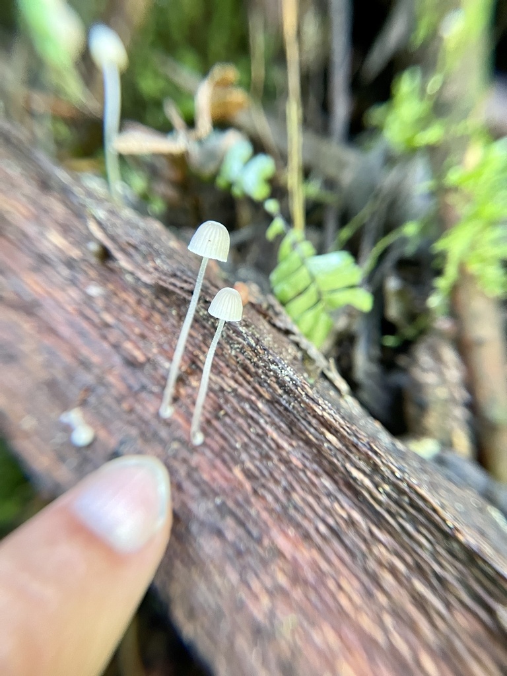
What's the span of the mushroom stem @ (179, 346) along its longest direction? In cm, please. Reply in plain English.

Maybe 2.1 cm.

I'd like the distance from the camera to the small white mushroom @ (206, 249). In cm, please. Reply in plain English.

The small white mushroom @ (206, 249) sits about 6.2 cm away.

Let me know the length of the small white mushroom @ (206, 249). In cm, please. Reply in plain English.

I make the small white mushroom @ (206, 249) about 2.5 cm.

